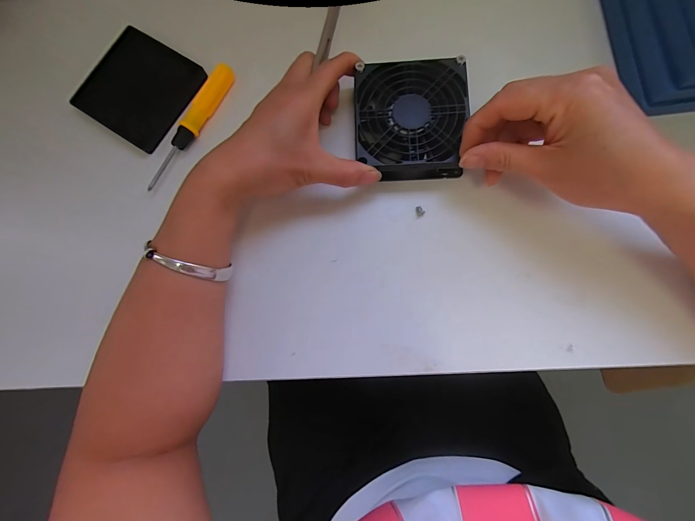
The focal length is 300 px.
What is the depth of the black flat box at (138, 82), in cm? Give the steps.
Opposite edges: (171, 48), (111, 131)
Real span across the view ≈ 9.8 cm
Span in pixels = √((171 − 111)² + (131 − 48)²) = 102 px
Distance = focal length × real span / span in pixels = 300 × 9.8 / 102 = 28.8 cm
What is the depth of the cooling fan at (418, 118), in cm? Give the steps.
Opposite edges: (411, 60), (411, 180)
Real span across the view ≈ 10.2 cm
Span in pixels = 180 − 60 = 120 px
Distance = focal length × real span / span in pixels = 300 × 10.2 / 120 = 25.5 cm
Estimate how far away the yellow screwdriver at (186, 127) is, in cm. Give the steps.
Opposite edges: (229, 66), (147, 190)
Real span across the view ≈ 13.7 cm
Span in pixels = √((229 − 147)² + (190 − 66)²) = 149 px
Distance = focal length × real span / span in pixels = 300 × 13.7 / 149 = 27.6 cm
